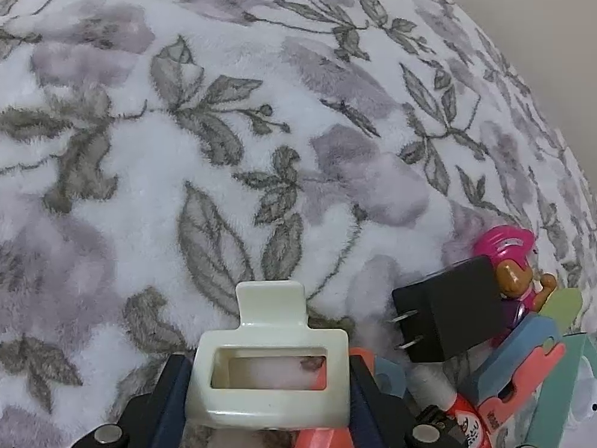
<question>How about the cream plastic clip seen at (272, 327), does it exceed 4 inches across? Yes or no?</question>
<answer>no</answer>
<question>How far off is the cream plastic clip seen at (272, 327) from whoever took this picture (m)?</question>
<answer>about 0.124 metres</answer>
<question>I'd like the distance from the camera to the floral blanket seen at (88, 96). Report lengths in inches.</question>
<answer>about 5.5 inches</answer>
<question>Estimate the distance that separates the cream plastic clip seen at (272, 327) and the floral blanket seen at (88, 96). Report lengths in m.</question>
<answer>about 0.127 metres</answer>
